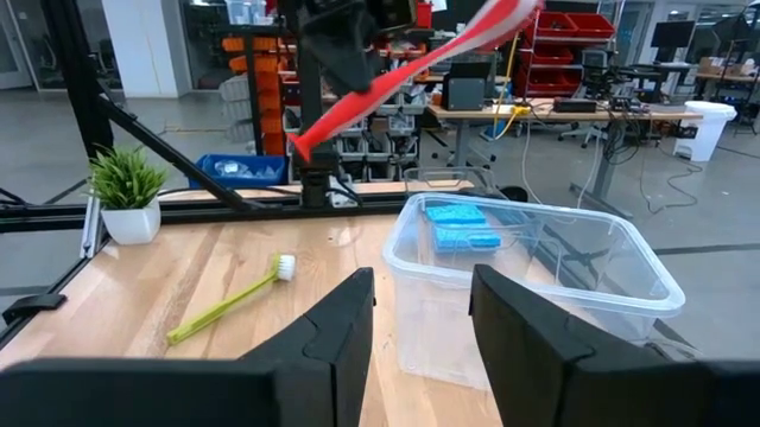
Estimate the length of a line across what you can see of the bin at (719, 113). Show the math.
Physical span: about 57.3 cm
Edges: (697, 160), (712, 103)
Span in pixels = sqrt((712 - 697)^2 + (160 - 103)^2) = 59 px
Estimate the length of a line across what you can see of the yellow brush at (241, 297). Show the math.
Physical span: about 18.7 cm
Edges: (180, 342), (295, 258)
Span in pixels = sqrt((295 - 180)^2 + (342 - 258)^2) = 142 px
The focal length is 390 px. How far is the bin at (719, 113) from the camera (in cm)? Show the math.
Distance = focal length * physical span / span in pixels = 390 * 57.3 / 59 = 378.8 cm
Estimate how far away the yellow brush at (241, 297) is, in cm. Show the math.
Distance = focal length * physical span / span in pixels = 390 * 18.7 / 142 = 51.4 cm
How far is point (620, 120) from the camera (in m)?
2.492
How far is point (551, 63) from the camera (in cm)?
453.6
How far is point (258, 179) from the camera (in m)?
2.298
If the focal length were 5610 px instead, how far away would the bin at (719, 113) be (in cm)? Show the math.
Distance = focal length * physical span / span in pixels = 5610 * 57.3 / 59 = 5448.4 cm
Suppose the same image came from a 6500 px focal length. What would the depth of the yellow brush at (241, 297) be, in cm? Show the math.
Distance = focal length * physical span / span in pixels = 6500 * 18.7 / 142 = 856.0 cm
